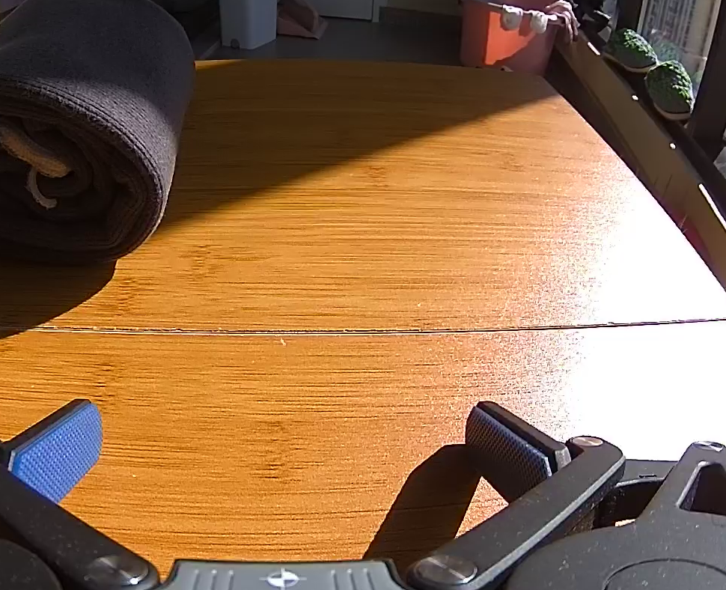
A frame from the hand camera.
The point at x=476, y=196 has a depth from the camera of 26 centimeters.
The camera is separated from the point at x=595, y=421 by 17 centimeters.
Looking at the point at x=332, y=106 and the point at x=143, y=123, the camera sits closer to the point at x=143, y=123.
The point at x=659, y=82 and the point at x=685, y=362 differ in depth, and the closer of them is the point at x=685, y=362.
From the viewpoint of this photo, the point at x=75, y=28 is 18 centimeters away.
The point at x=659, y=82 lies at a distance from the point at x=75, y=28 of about 146 centimeters.
